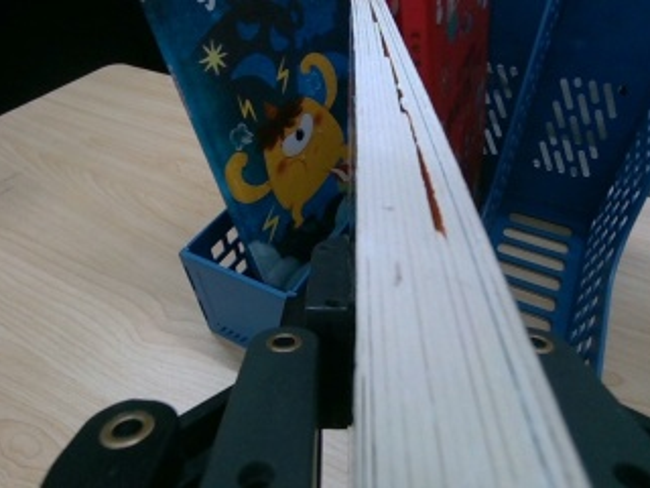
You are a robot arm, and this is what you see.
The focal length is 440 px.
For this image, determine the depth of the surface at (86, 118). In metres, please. Its depth is about 0.607 m.
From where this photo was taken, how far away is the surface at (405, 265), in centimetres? About 7.4 cm from the camera.
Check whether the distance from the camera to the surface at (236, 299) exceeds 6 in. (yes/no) Yes.
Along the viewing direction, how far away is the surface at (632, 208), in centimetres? I'd estimate 25.0 cm.
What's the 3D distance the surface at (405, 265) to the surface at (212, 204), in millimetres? Just about 414 mm.
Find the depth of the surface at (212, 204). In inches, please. Maybe 18.3 in.
